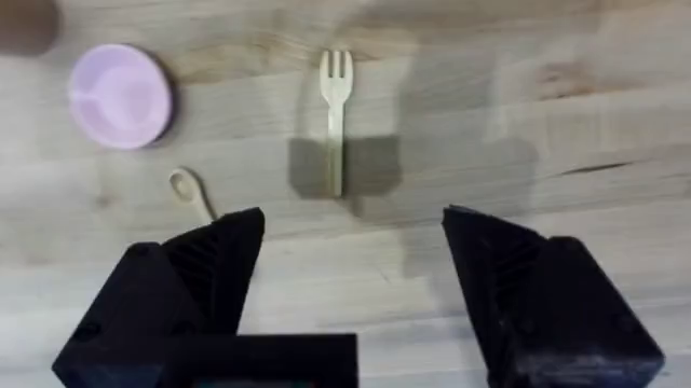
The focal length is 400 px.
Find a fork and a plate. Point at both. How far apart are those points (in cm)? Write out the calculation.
Fork: pixel (336, 116), depth ≈ 31.0 cm
Plate: pixel (120, 96), depth ≈ 31.1 cm
Offset in the image plane ≈ 17.1 cm
Depth offset = 31.1 - 31.0 = 0.1 cm
Straight-line distance = sqrt(offset in the image plane^2 + depth offset^2) = sqrt(17.1^2 + 0.1^2) = 17.1 cm
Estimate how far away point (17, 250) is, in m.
0.36
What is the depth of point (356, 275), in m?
0.34
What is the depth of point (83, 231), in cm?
34.8
